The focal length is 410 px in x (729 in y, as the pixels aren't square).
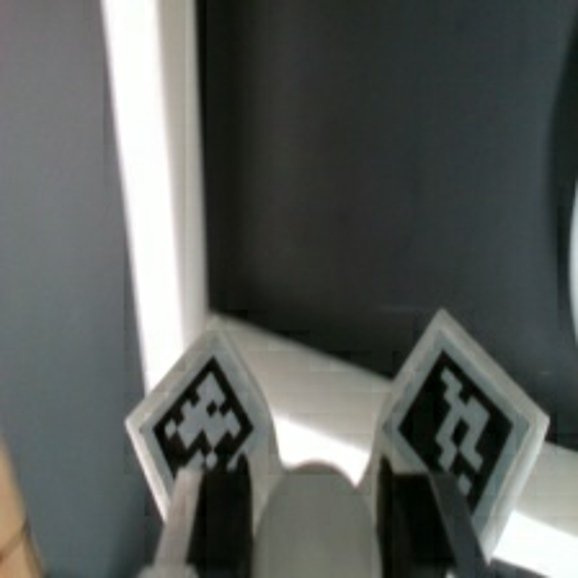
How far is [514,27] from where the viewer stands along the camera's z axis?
142 mm

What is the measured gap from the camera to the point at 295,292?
0.20 meters

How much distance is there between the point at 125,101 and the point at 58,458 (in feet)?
0.72

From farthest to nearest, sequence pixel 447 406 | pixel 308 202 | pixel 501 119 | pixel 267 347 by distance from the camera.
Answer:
pixel 267 347 → pixel 308 202 → pixel 501 119 → pixel 447 406

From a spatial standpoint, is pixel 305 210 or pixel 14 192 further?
pixel 14 192

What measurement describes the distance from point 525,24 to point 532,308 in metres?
0.07

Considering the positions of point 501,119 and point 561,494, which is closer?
point 501,119

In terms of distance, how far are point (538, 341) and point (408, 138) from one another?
0.08 m

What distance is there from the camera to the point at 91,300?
237 mm

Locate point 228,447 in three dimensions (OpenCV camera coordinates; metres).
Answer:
(-0.014, 0.020, 0.087)

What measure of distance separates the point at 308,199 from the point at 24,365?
0.21 metres

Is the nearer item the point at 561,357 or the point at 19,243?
the point at 561,357

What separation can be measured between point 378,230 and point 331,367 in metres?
0.05

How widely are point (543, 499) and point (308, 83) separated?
154 mm

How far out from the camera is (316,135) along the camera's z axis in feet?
0.56

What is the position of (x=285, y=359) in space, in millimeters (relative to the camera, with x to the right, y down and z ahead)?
(-4, 22, 212)

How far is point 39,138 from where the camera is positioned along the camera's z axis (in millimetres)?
204

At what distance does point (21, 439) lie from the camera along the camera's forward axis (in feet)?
1.01

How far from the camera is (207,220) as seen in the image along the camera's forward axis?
199 mm

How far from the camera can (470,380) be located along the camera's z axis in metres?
0.09

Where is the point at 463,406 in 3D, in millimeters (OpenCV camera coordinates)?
(35, 14, 85)

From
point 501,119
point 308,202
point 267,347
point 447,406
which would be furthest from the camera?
point 267,347

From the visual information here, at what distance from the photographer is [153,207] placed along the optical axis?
0.545ft
